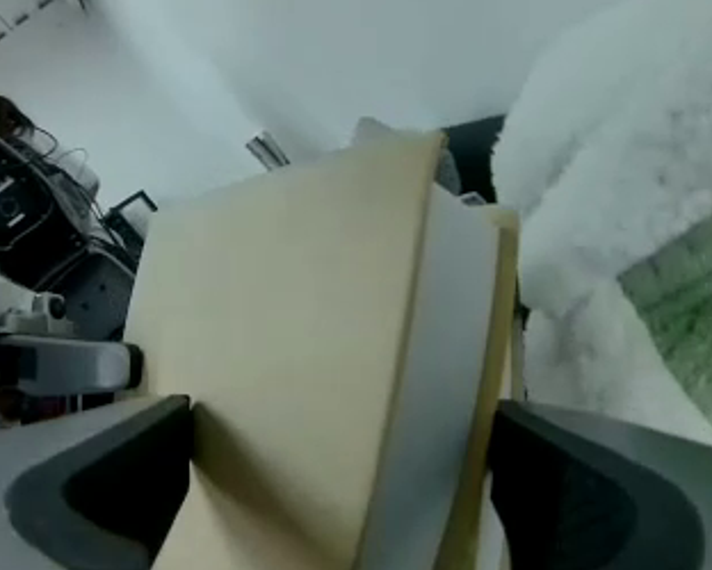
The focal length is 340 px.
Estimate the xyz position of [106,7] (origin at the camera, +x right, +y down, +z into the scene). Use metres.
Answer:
(-1.836, -1.973, 1.663)

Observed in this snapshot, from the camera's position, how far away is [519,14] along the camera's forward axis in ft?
0.97

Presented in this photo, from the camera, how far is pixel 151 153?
256.0cm

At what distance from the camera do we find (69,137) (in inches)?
87.17

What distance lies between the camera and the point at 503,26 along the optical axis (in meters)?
0.32

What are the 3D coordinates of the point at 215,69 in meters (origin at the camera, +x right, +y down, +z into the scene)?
(-0.518, -0.785, 1.056)

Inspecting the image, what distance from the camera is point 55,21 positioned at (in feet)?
5.83

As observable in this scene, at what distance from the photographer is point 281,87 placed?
831 millimetres

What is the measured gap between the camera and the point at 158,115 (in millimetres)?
2464

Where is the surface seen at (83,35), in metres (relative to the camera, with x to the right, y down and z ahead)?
(-2.309, -2.037, 1.942)

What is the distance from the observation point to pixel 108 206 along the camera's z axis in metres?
2.56

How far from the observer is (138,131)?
8.018ft
